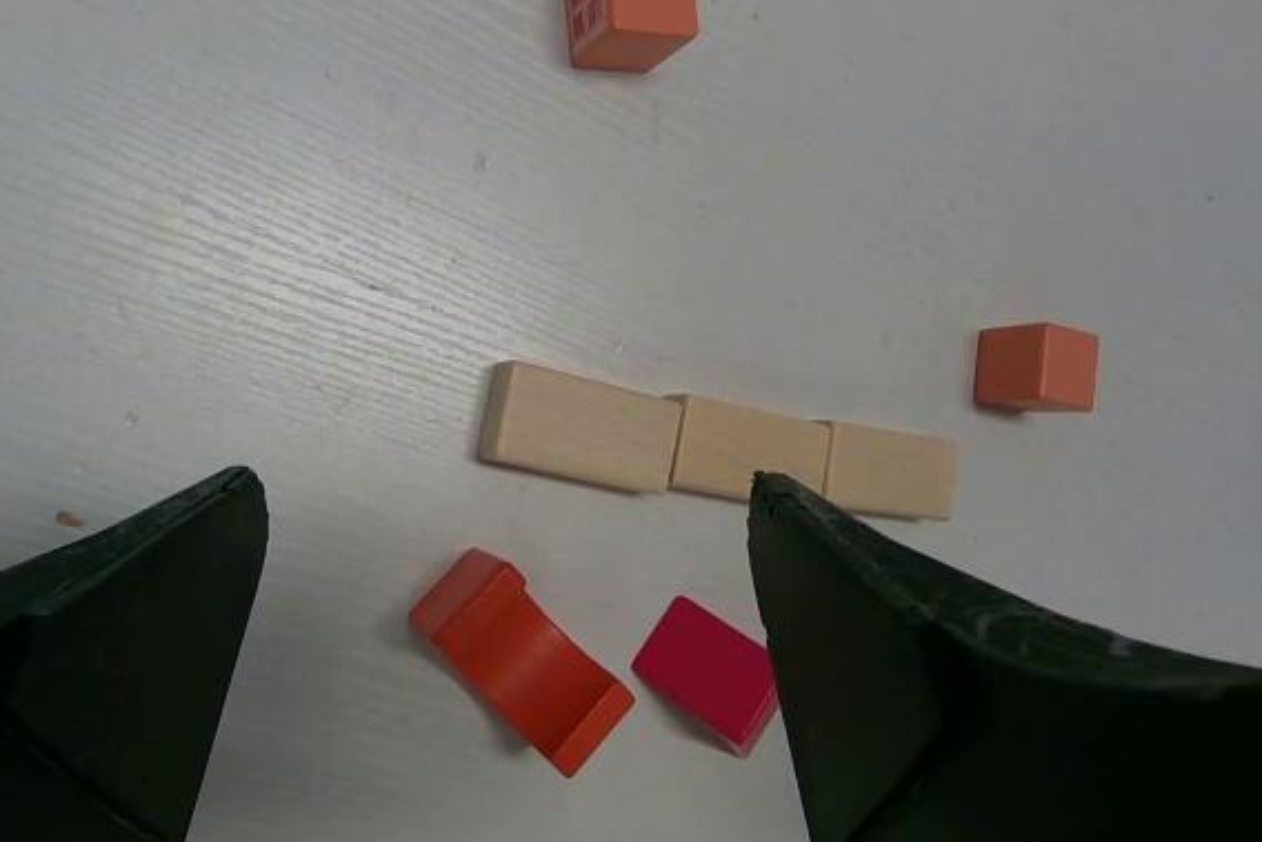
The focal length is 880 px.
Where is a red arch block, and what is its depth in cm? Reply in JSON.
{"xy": [478, 616], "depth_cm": 23.4}
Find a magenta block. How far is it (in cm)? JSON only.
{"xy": [696, 660], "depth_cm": 27.8}
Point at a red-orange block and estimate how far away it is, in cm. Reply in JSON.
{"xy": [632, 16], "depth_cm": 25.5}
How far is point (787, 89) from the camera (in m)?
0.311
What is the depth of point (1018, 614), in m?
0.085
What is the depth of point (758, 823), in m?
0.301
